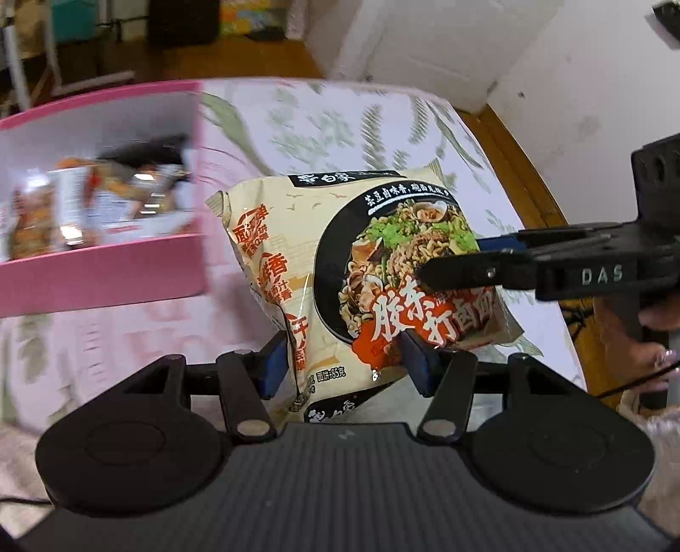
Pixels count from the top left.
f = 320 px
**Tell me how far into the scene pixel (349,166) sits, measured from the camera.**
15.7in

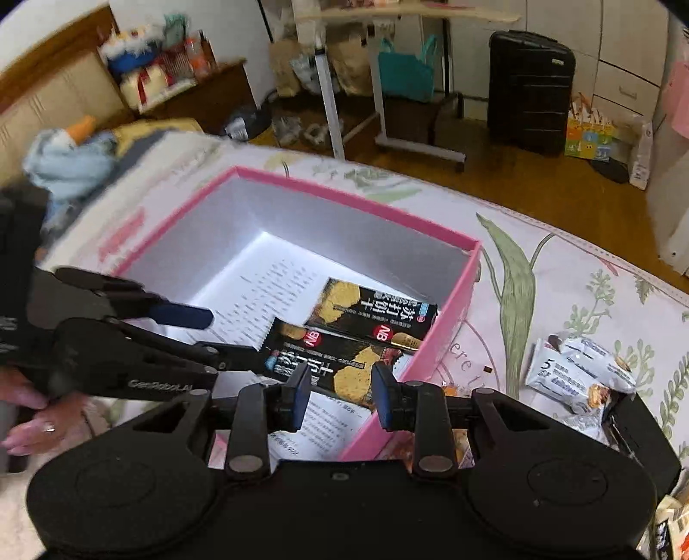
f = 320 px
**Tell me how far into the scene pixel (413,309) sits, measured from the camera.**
11.2in

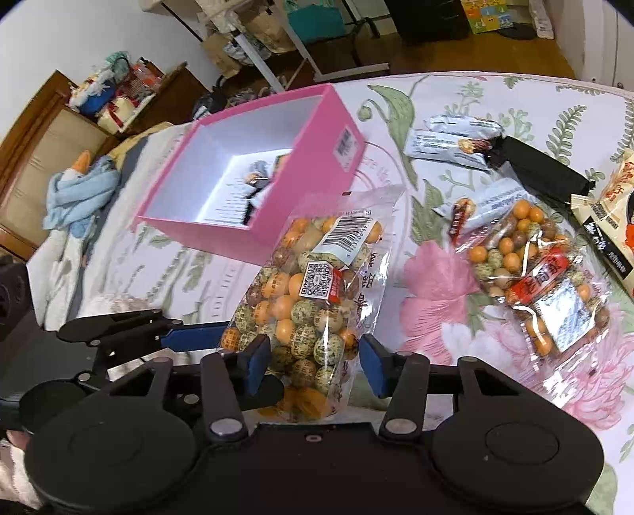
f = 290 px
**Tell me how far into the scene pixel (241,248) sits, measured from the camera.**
12.3in

